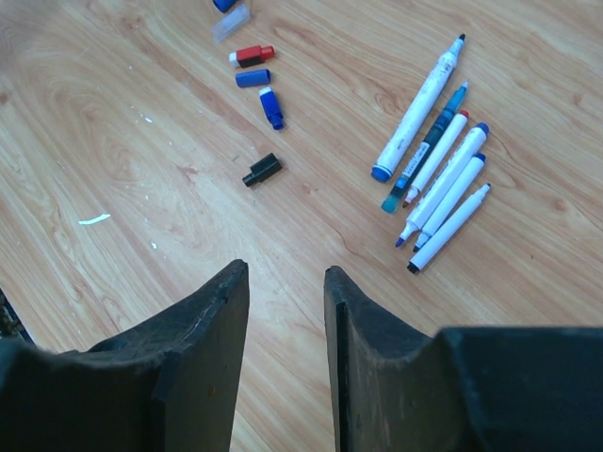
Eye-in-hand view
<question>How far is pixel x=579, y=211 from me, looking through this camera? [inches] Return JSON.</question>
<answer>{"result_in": 10.8}</answer>
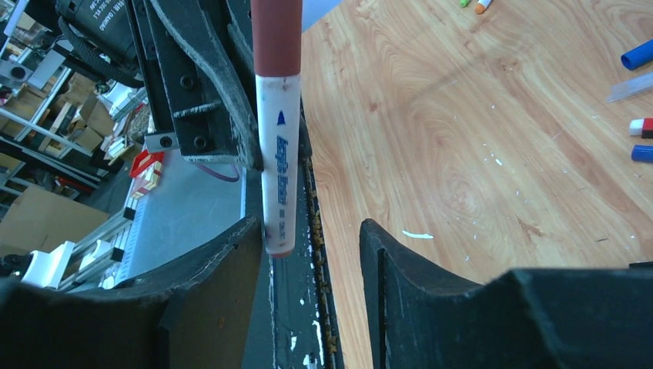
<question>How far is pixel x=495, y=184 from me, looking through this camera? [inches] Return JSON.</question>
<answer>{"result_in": 12.3}</answer>
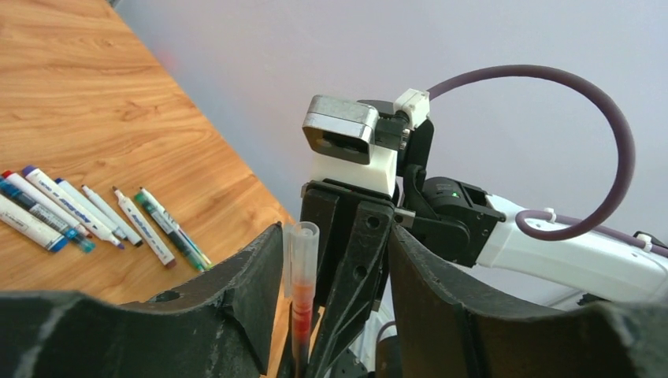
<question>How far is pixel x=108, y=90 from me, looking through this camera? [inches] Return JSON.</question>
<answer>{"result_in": 18.3}</answer>
